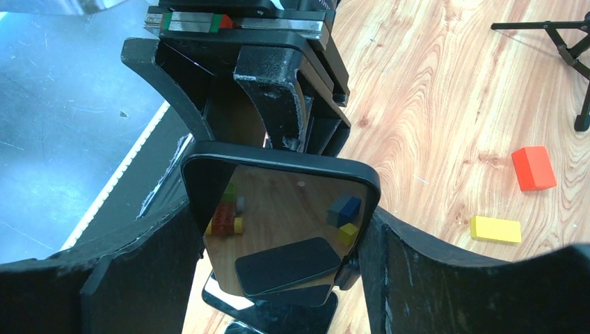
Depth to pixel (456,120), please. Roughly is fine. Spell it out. Four hundred two millimetres.
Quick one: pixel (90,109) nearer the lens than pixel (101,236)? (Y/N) N.
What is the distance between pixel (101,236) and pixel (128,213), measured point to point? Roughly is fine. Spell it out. Forty-one millimetres.
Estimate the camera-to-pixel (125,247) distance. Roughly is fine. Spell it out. Eighty-three millimetres.
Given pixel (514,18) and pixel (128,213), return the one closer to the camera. Pixel (128,213).
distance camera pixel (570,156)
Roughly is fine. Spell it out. Three hundred eighty millimetres.
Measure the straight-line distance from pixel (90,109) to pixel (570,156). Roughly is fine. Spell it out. Six hundred fifty-three millimetres.
